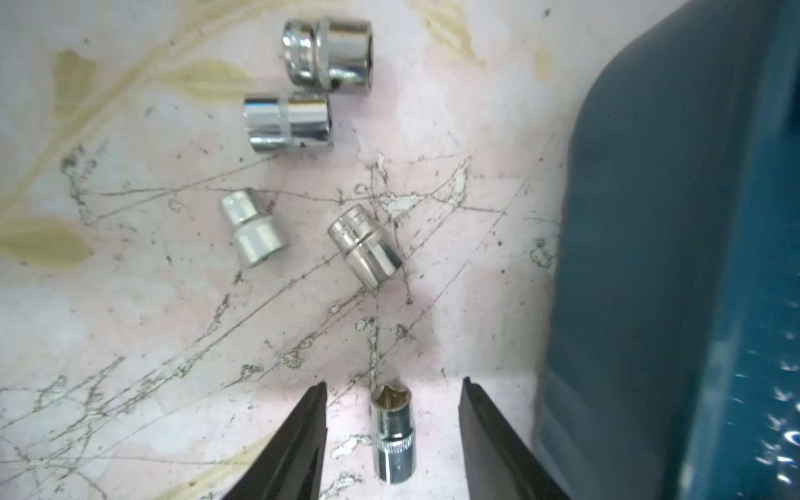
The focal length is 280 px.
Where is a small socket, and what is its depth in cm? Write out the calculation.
Position in the image: (259, 240)
Edge pixels: (231, 193), (268, 257)
Size in the image = √((268 − 231)² + (257 − 193)²) = 74 px
Physical size ≈ 2.3 cm
Depth = focal length × physical size ÷ size in the image = 280 × 2.3 ÷ 74 = 8.7 cm
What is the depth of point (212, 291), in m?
0.107
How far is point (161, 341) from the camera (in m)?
0.107
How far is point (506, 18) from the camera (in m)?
0.105
